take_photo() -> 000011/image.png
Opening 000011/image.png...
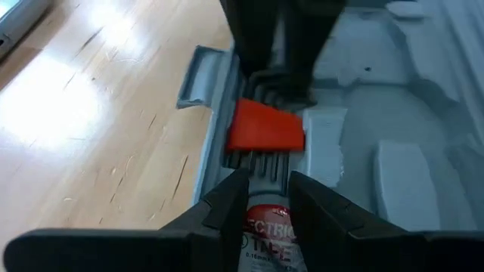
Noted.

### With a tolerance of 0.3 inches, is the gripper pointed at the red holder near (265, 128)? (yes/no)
No.

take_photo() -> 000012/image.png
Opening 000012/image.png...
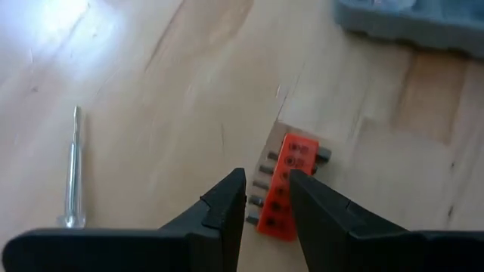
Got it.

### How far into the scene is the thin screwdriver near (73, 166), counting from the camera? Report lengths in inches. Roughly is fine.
5 inches.

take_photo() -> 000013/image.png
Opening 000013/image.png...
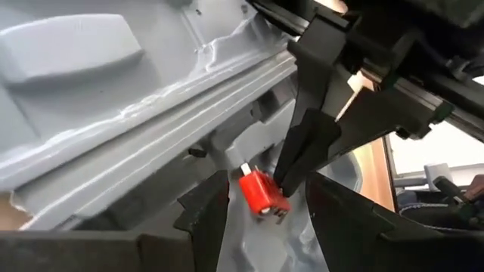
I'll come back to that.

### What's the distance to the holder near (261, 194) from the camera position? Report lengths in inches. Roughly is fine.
5 inches.

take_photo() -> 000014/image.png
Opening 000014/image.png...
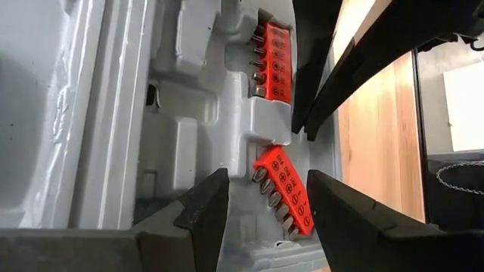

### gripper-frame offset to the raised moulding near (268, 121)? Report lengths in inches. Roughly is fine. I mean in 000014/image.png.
Right by 0 inches, then up by 1 inch, then forward by 1 inch.

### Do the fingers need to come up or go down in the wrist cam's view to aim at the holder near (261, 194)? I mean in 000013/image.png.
Down.

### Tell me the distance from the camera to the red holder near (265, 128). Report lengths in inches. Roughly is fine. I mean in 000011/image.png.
5 inches.

